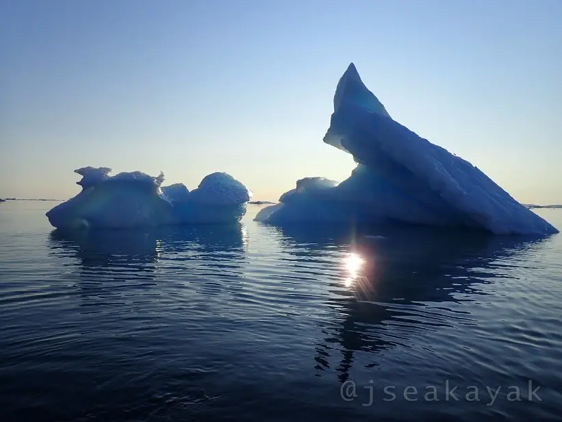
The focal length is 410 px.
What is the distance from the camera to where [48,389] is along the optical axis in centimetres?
557

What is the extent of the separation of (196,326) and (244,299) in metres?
2.68

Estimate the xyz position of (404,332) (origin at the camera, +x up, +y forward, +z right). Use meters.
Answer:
(-2.52, 8.41, 2.57)

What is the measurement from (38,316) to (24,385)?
13.0 feet

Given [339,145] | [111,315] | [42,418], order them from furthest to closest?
1. [339,145]
2. [111,315]
3. [42,418]

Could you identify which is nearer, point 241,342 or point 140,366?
point 140,366

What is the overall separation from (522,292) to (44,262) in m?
18.2

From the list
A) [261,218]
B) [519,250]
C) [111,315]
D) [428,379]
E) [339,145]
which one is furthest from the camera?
[261,218]

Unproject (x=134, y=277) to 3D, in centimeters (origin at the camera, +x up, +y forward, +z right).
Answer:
(-236, 1448, -523)

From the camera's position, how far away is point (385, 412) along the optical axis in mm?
5160

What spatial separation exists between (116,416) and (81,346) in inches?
113

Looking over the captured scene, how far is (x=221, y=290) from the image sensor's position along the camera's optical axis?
12.2m

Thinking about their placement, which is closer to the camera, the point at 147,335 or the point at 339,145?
the point at 147,335

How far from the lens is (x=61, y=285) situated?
12727 mm

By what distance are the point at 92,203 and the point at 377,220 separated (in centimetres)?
2863

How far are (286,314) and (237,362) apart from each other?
311 centimetres

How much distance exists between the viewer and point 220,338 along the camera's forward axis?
25.6 ft

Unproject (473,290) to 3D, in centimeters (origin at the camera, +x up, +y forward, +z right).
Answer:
(-248, 1275, 604)

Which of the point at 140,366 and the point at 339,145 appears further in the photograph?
the point at 339,145

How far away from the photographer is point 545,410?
5266mm

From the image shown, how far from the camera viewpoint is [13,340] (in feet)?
24.5

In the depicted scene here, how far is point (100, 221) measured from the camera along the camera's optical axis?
3722cm

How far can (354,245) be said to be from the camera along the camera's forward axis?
26219 mm
